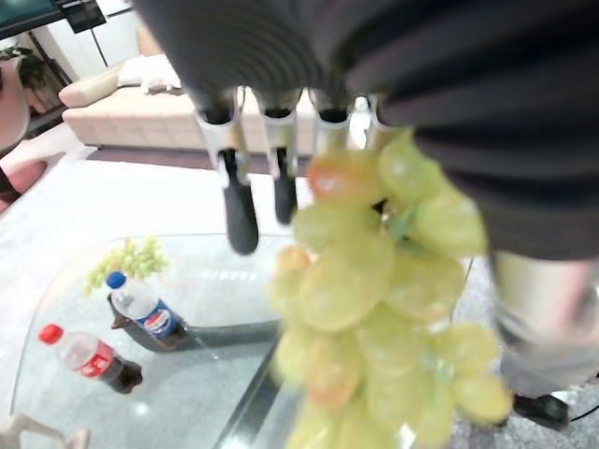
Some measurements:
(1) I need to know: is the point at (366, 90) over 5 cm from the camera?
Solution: Yes.
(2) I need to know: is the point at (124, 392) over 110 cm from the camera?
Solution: No.
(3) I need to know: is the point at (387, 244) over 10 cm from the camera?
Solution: No.
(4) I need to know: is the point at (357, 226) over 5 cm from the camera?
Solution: Yes.
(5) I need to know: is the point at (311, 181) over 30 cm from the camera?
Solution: No.
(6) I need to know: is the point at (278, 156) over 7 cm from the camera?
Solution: Yes.
